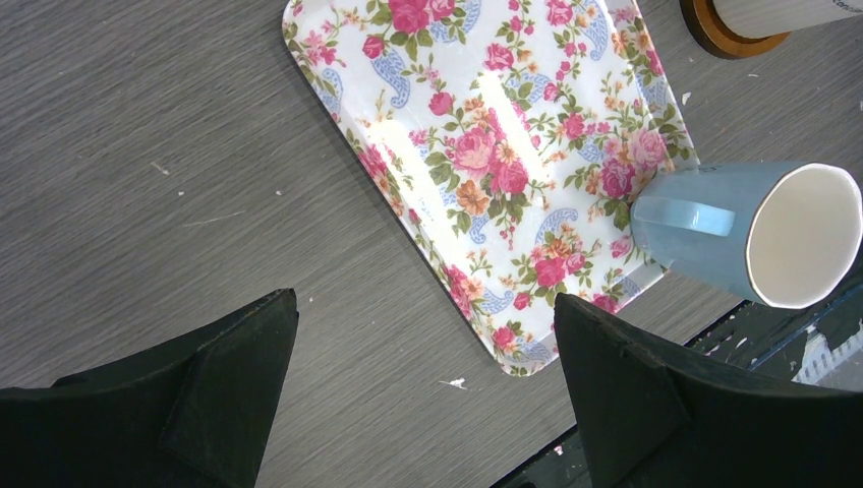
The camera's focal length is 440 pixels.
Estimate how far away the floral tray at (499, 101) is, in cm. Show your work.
True span ≈ 21.3 cm
Opposite edges: (389, 202), (646, 31)
Apparent span = sqrt((646 - 389)^2 + (202 - 31)^2) = 309 px
Distance = focal length * true span / apparent span = 440 * 21.3 / 309 = 30.3 cm
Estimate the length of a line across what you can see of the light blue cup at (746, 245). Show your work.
True span ≈ 7.8 cm
Opposite edges: (746, 164), (746, 298)
Apparent span = 298 - 164 = 134 px
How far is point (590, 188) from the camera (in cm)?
32.6
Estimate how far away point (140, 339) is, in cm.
27.2
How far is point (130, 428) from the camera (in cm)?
6.8
